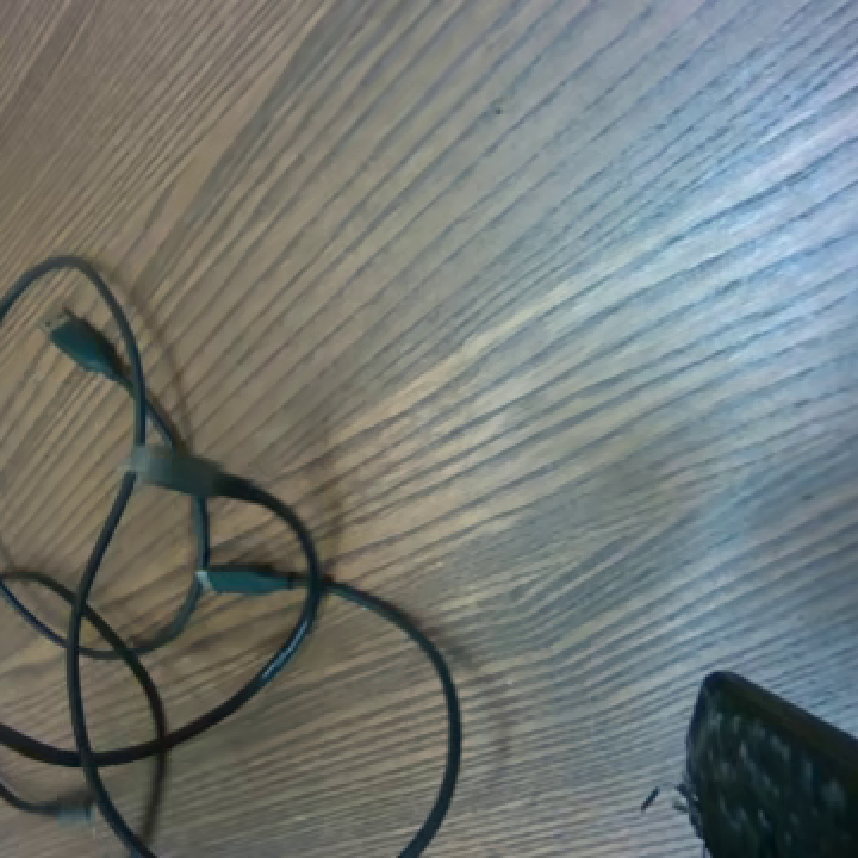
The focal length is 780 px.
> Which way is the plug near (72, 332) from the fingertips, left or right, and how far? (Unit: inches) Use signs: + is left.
4.3
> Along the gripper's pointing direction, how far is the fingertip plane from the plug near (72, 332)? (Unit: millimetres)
252
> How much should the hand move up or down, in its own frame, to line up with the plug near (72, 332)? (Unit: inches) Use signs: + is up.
-1.3
